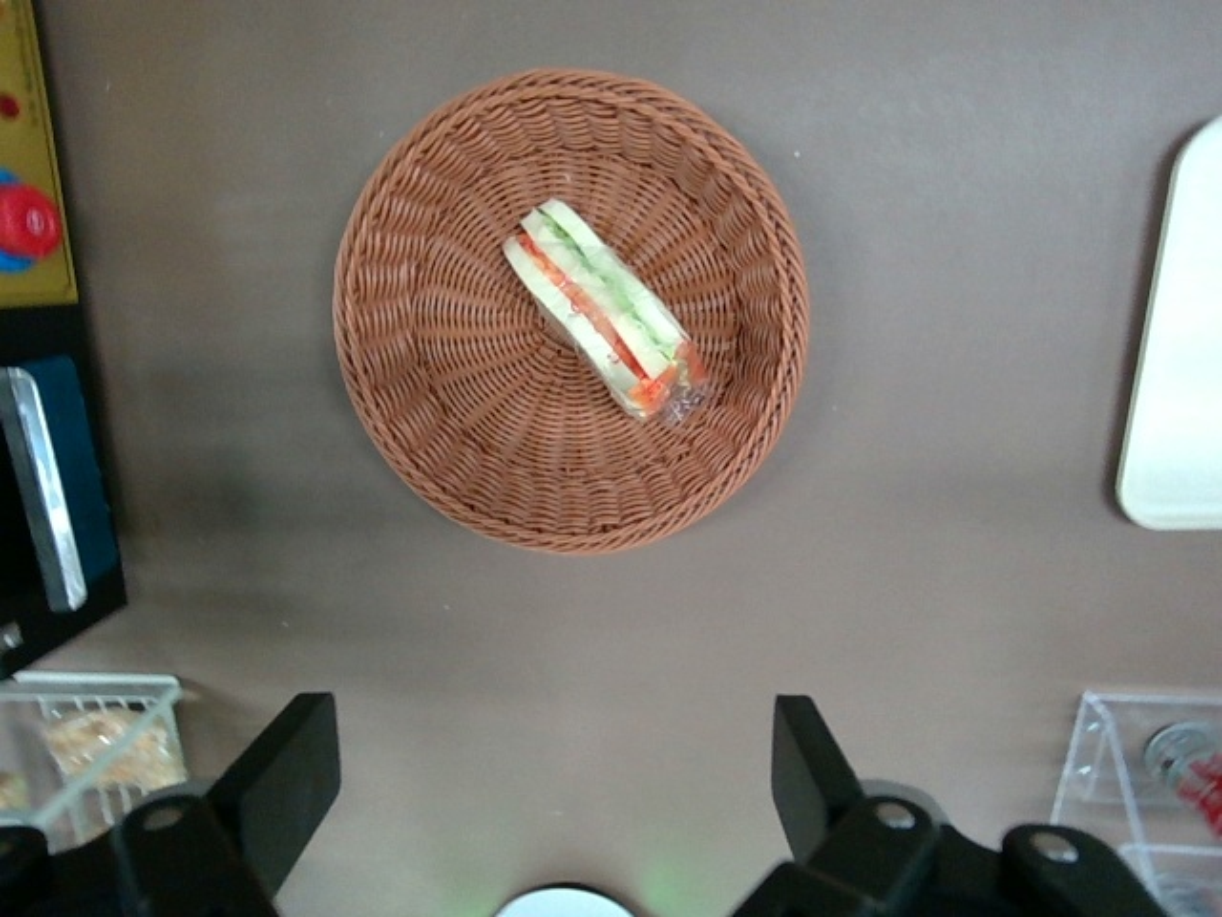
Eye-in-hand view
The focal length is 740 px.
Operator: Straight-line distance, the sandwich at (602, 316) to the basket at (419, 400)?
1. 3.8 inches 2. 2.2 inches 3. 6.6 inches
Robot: 3.
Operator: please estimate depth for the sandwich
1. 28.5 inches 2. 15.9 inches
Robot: 2.
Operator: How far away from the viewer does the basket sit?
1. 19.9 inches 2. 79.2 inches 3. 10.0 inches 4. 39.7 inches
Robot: 1.
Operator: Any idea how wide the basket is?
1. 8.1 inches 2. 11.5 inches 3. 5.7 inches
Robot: 2.
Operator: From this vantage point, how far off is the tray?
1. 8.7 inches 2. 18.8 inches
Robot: 2.
